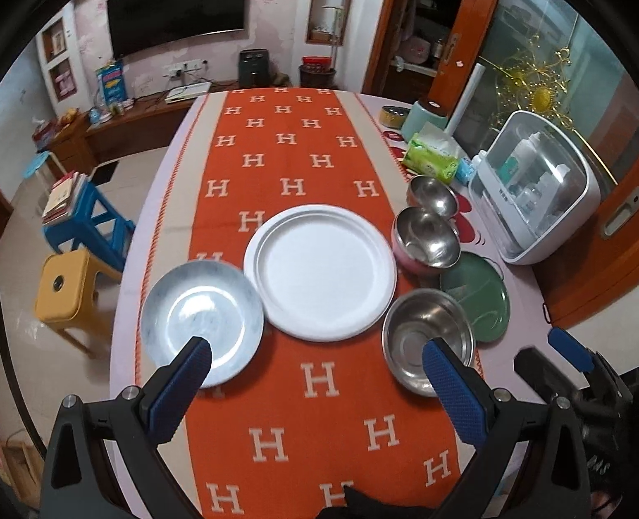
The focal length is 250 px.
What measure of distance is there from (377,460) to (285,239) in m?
0.36

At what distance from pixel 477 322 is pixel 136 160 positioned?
2.26 metres

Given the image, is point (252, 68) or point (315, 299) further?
point (252, 68)

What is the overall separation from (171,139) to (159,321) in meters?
1.87

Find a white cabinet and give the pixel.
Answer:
(535,186)

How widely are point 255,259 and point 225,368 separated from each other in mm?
162

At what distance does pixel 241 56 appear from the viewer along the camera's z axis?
1294mm

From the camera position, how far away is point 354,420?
0.929 feet

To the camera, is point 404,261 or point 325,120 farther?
point 325,120

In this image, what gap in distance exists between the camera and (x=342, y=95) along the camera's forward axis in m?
0.75

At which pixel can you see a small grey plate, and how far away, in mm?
[200, 322], 321 mm

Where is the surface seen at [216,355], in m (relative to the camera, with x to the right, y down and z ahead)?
(-0.137, 0.126, 0.302)

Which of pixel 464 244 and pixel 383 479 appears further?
pixel 464 244

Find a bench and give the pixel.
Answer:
(88, 209)

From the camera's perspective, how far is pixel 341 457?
0.25 m

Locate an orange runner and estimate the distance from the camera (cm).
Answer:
[291, 186], 47.9 cm

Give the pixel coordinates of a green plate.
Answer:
(477, 302)

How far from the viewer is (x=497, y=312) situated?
384 mm

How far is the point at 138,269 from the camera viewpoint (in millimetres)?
350

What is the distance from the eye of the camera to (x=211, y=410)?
0.27 m

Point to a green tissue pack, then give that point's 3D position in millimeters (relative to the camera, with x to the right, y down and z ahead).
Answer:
[432, 161], at (261, -228, 521)

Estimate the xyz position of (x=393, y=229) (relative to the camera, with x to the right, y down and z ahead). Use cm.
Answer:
(11.2, -4.6, 37.2)

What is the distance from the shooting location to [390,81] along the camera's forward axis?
4.236 feet
